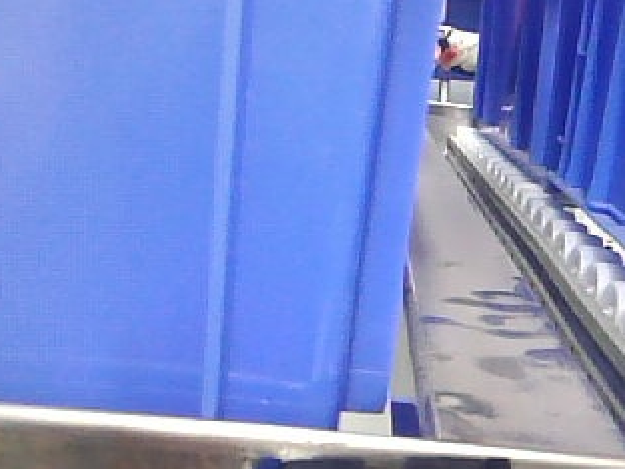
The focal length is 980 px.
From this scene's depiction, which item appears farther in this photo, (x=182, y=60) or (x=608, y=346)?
(x=608, y=346)

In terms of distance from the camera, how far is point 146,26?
0.201 meters

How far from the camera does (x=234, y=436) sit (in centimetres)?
21.2

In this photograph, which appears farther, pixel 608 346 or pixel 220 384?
pixel 608 346

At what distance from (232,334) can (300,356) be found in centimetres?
1.6

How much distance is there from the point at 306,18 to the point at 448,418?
0.166 meters

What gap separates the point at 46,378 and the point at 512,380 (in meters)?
0.207

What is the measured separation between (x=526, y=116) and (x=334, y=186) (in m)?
0.564

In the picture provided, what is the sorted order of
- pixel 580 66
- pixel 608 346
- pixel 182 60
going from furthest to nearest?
pixel 580 66
pixel 608 346
pixel 182 60

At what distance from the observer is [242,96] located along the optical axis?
20.2 centimetres

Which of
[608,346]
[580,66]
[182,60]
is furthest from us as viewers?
[580,66]

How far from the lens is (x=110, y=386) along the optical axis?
218 millimetres

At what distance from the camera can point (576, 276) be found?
18.78 inches

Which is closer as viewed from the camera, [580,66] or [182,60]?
[182,60]

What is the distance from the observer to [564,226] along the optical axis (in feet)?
1.749

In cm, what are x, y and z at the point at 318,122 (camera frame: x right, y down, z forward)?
(0.1, -2.4, 20.9)

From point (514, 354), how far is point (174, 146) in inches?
9.18

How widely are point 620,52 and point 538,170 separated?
7.83 inches

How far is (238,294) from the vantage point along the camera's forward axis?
8.62 inches

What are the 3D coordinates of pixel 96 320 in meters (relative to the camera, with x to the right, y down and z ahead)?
(-0.047, 0.019, 0.218)

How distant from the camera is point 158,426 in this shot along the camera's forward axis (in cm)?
20.8

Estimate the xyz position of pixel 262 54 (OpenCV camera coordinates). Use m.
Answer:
(-0.010, -0.037, 0.201)

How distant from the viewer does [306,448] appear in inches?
8.42
